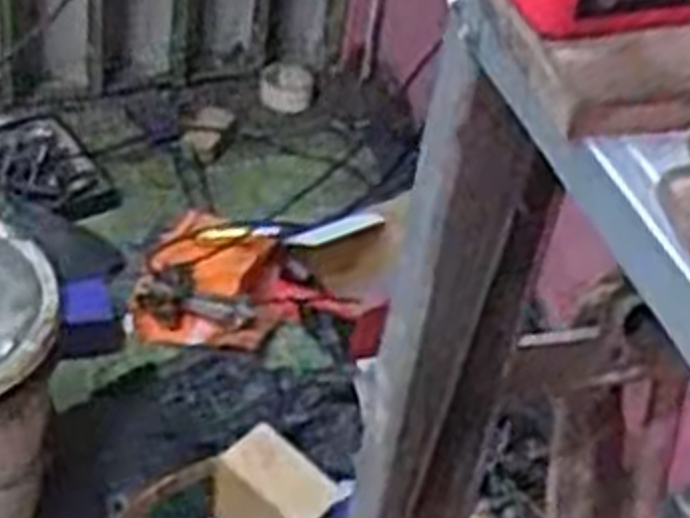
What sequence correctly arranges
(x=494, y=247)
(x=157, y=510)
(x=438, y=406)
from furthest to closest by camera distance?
1. (x=157, y=510)
2. (x=438, y=406)
3. (x=494, y=247)

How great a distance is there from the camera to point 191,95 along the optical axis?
231.0 centimetres

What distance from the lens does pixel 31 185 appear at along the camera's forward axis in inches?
79.73

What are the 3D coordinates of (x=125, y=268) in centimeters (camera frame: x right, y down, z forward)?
(-30.7, 1.3, 192.3)

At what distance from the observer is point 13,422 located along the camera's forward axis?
1427 mm

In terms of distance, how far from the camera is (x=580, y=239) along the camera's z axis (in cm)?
103.6

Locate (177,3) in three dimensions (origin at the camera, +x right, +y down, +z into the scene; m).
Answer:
(-0.267, -0.409, 2.185)

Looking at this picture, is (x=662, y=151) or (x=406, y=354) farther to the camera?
(x=406, y=354)

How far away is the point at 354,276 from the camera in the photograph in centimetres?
188.4

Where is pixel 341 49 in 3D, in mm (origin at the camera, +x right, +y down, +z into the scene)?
(-4, -349, 2298)

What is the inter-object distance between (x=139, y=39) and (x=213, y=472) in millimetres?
914

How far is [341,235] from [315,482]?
45.7cm

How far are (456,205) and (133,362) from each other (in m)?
1.173

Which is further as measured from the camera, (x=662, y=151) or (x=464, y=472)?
(x=464, y=472)

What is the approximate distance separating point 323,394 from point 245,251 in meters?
0.310

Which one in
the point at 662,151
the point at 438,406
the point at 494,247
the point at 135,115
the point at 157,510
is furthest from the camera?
the point at 135,115

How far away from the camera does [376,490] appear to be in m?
0.885

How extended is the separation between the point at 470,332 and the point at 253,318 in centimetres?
109.4

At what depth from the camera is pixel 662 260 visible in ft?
1.808

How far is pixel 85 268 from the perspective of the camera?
2.026 m

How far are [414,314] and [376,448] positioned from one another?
0.117 metres

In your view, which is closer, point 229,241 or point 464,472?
point 464,472

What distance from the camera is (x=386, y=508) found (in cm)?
89.7
